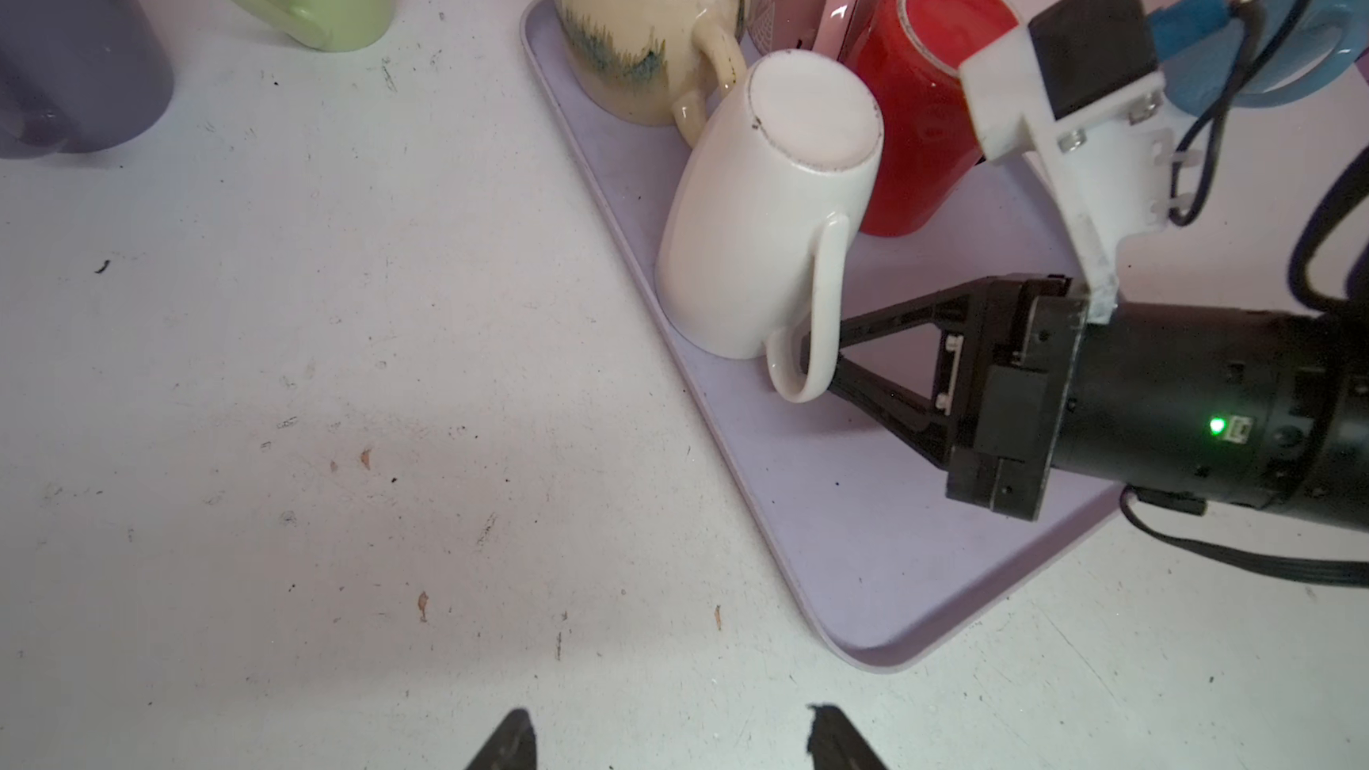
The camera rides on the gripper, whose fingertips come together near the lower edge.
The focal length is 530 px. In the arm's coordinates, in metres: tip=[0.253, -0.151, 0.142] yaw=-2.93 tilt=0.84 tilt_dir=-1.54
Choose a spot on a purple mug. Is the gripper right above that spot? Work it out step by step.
Purple mug: pixel (59, 36)
Spot straight below the gripper: (603, 694)
Gap right in the picture ≈ -0.222 m
Gap up in the picture ≈ 0.224 m
Picture right, in the arm's axes = (cos(yaw), sin(yaw)) = (cos(-2.93), sin(-2.93)) = (-0.978, -0.210)
Picture up, in the arm's axes = (-sin(yaw), cos(yaw)) = (0.210, -0.978)
Move = gap right · picture right + gap up · picture up = -0.222 · (-0.978, -0.210) + 0.224 · (0.210, -0.978) = (0.264, -0.172) m
New position = tip + move = (0.253, -0.151) + (0.264, -0.172) = (0.517, -0.323) m
Distance to move = √(0.264² + (-0.172)²) = 0.315 m
Lined up (within 0.02 m)? 0.315 ≥ 0.02, so no
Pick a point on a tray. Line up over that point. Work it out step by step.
Tray: pixel (894, 560)
Spot straight below the gripper: (603, 694)
Gap right in the picture ≈ 0.135 m
Gap up in the picture ≈ 0.052 m
Picture right, in the arm's axes = (cos(yaw), sin(yaw)) = (cos(-2.93), sin(-2.93)) = (-0.978, -0.210)
Picture up, in the arm's axes = (-sin(yaw), cos(yaw)) = (0.210, -0.978)
Move = gap right · picture right + gap up · picture up = 0.135 · (-0.978, -0.210) + 0.052 · (0.210, -0.978) = (-0.121, -0.079) m
New position = tip + move = (0.253, -0.151) + (-0.121, -0.079) = (0.132, -0.230) m
Distance to move = √((-0.121)² + (-0.079)²) = 0.145 m
Lined up before the move (within 0.02 m)? 0.145 ≥ 0.02, so no
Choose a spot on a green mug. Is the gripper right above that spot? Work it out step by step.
Green mug: pixel (333, 9)
Spot straight below the gripper: (603, 694)
Gap right in the picture ≈ -0.146 m
Gap up in the picture ≈ 0.291 m
Picture right, in the arm's axes = (cos(yaw), sin(yaw)) = (cos(-2.93), sin(-2.93)) = (-0.978, -0.210)
Picture up, in the arm's axes = (-sin(yaw), cos(yaw)) = (0.210, -0.978)
Move = gap right · picture right + gap up · picture up = -0.146 · (-0.978, -0.210) + 0.291 · (0.210, -0.978) = (0.204, -0.254) m
New position = tip + move = (0.253, -0.151) + (0.204, -0.254) = (0.457, -0.405) m
Distance to move = √(0.204² + (-0.254)²) = 0.326 m
Lined up (within 0.02 m)? 0.326 ≥ 0.02, so no
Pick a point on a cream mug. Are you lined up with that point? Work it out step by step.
Cream mug: pixel (777, 181)
Spot straight below the gripper: (603, 694)
Gap right in the picture ≈ 0.047 m
Gap up in the picture ≈ 0.160 m
Picture right, in the arm's axes = (cos(yaw), sin(yaw)) = (cos(-2.93), sin(-2.93)) = (-0.978, -0.210)
Picture up, in the arm's axes = (-sin(yaw), cos(yaw)) = (0.210, -0.978)
Move = gap right · picture right + gap up · picture up = 0.047 · (-0.978, -0.210) + 0.160 · (0.210, -0.978) = (-0.012, -0.166) m
New position = tip + move = (0.253, -0.151) + (-0.012, -0.166) = (0.241, -0.317) m
Distance to move = √((-0.012)² + (-0.166)²) = 0.166 m
Lined up (within 0.02 m)? 0.166 ≥ 0.02, so no
